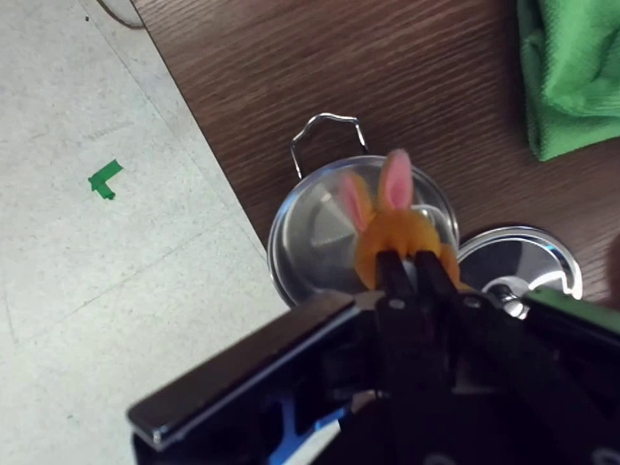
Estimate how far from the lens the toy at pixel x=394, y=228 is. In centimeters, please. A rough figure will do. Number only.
17
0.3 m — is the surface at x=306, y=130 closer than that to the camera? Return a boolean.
True
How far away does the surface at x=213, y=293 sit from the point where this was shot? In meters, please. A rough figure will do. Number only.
1.03
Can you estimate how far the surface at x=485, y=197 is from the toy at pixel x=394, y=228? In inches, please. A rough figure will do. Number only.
4
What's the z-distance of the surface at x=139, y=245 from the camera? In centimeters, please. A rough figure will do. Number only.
99
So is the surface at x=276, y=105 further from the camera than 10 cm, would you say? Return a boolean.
True
